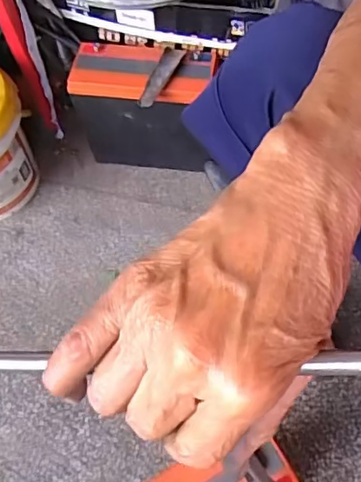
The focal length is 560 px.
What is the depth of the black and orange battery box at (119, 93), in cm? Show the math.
Edges: (69, 71), (216, 70)
True size ~ 20.1 cm
Size in pixels = sqrt((216 - 69)**2 + (71 - 70)**2) = 147 px
Distance = focal length * true size / size in pixels = 560 * 20.1 / 147 = 76.6 cm
